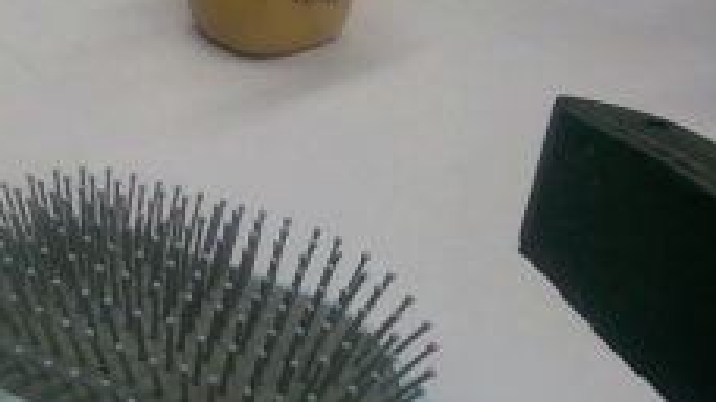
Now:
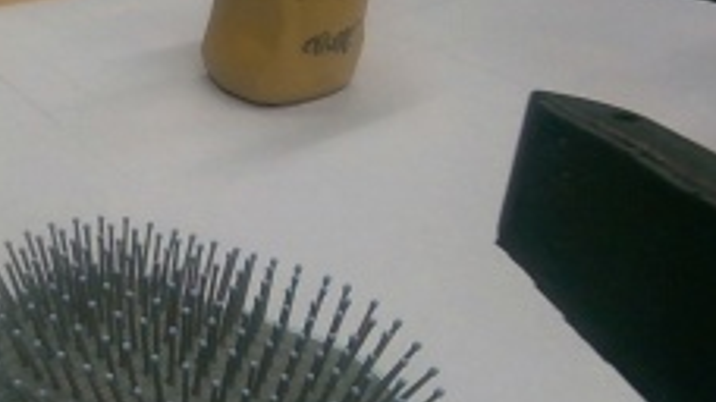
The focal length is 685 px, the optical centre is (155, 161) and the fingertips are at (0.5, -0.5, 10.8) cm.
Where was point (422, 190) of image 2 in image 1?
[414, 142]
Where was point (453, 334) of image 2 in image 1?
[446, 287]
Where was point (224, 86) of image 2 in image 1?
[211, 36]
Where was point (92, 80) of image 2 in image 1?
[76, 30]
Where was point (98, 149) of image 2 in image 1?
[81, 99]
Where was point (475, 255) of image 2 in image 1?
[468, 209]
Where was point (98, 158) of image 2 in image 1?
[81, 109]
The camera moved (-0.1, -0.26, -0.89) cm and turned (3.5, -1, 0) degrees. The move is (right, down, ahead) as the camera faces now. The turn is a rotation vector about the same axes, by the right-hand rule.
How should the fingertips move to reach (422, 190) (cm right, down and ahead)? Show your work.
Same point in image 1: (414, 142)
Lens distortion: small
Corrected for the turn = (414, 142) rotated by (-3.5, 1, 0) degrees = (428, 184)
Disparity in x = 428 − 422 = 6 px, too small to triangulate
Depth ≈ 28.4 cm
Right of the camera = (x − centre x) × depth ÷ focal length = (422 − 155) × 28.4 ÷ 685 = 11.1 cm
Down from the camera = (y − centre y) × depth ÷ focal length = (190 − 161) × 28.4 ÷ 685 = 1.2 cm
Offset = (right, down, depth) − fingertips = (11.1, 1.2, 28.4) − (0.5, -0.5, 10.8) = (10.6, 1.7, 17.6) cm
Is that point where the fingertips would close? no
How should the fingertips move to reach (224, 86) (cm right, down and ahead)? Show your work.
Same point in image 1: (211, 36)
Lens distortion: small
Corrected for the turn = (211, 36) rotated by (-3.5, 1, 0) degrees = (222, 79)
Disparity in y = 79 − 86 = -7 px, too small to triangulate
Depth ≈ 35.1 cm
Right of the camera = (x − centre x) × depth ÷ focal length = (224 − 155) × 35.1 ÷ 685 = 3.5 cm
Down from the camera = (y − centre y) × depth ÷ focal length = (86 − 161) × 35.1 ÷ 685 = -3.8 cm
Offset = (right, down, depth) − fingertips = (3.5, -3.8, 35.1) − (0.5, -0.5, 10.8) = (3.0, -3.3, 24.3) cm
Is that point where the fingertips would close? no
